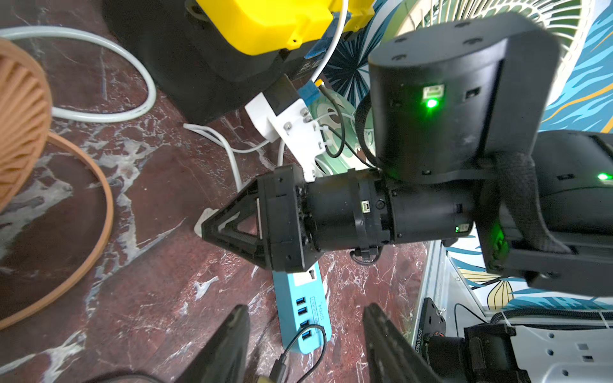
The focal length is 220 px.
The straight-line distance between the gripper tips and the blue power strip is 15.5 cm.
